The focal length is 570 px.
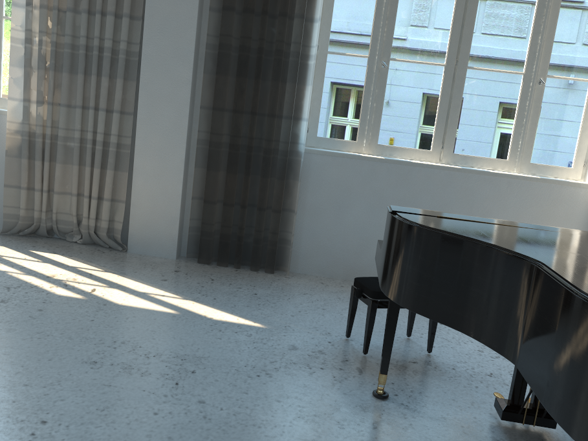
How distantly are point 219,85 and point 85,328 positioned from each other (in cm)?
194

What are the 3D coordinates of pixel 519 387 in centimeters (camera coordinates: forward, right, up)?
(231, 90, -66)

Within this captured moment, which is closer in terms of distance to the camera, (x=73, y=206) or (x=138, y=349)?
(x=138, y=349)

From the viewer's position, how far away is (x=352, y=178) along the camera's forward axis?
13.4 feet

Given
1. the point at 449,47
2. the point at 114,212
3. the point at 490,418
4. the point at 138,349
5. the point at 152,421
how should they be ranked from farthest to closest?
the point at 114,212
the point at 449,47
the point at 138,349
the point at 490,418
the point at 152,421

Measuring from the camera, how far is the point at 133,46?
406cm

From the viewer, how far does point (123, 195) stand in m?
4.16

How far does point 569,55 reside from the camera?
3917 mm

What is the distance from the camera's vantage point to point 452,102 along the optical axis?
4.04 m

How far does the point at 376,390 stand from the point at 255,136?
2.18 meters

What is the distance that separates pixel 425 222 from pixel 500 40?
8.17 ft

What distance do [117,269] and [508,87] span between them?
2.93 m

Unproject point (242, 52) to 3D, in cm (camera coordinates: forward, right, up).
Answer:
(389, -35, 115)

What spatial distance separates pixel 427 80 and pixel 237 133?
138cm

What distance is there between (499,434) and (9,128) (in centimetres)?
378

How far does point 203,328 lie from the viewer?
9.69ft

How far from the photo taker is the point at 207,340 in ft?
9.23

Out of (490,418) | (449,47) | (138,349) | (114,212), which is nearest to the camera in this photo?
(490,418)

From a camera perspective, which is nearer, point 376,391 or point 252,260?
point 376,391

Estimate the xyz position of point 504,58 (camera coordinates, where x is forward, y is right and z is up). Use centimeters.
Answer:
(396, 144, 111)

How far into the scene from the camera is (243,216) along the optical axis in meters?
4.08

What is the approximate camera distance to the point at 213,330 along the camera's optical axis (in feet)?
9.69

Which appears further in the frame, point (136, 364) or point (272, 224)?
point (272, 224)
